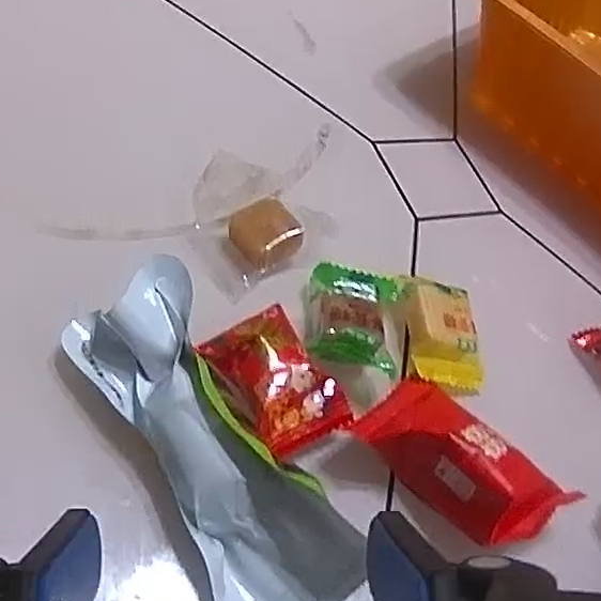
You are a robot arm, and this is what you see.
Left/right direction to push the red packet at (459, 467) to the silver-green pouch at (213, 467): left.
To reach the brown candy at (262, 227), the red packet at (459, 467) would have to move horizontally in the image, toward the left.
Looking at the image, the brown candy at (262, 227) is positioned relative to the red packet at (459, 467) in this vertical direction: up.
